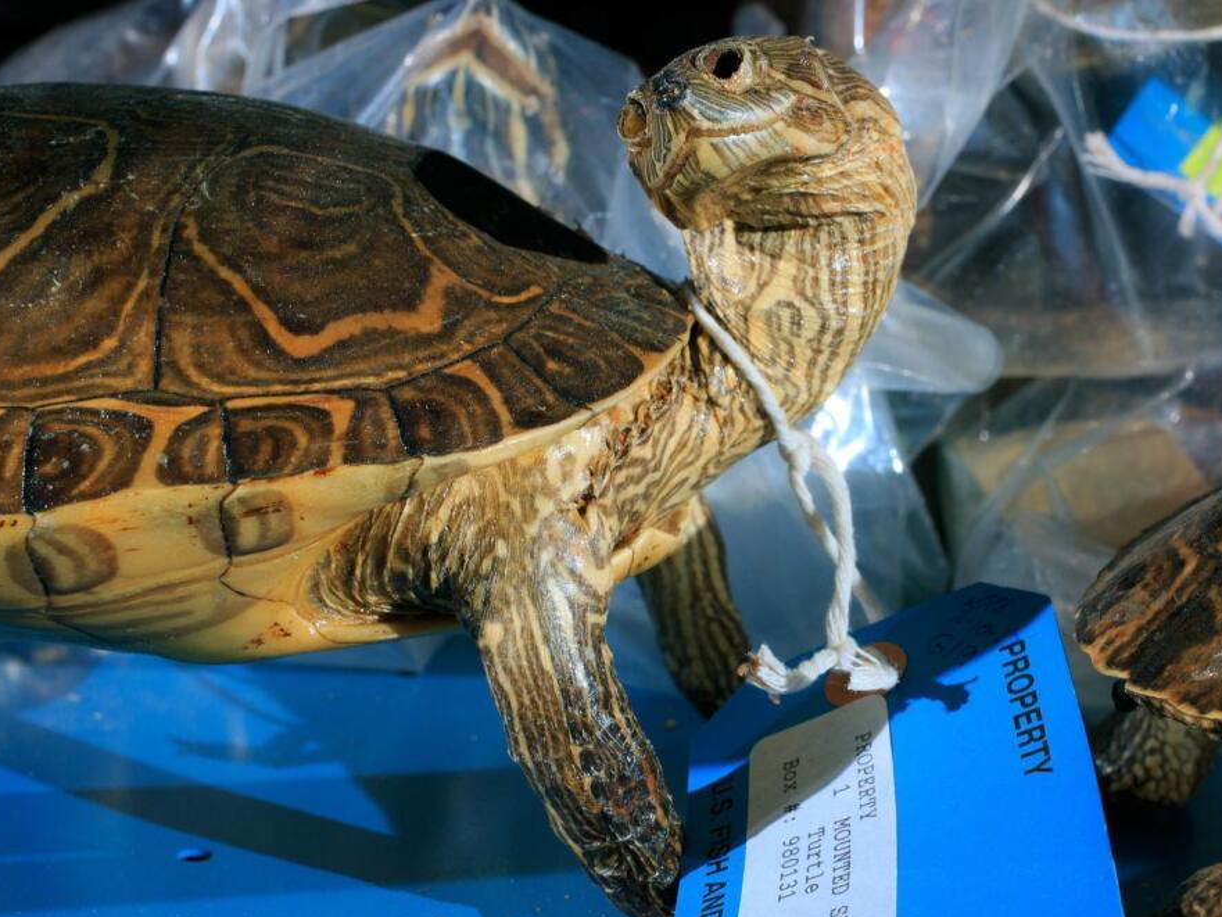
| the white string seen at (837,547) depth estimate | 30.1 centimeters |
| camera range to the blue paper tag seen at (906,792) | 29.3 centimeters |
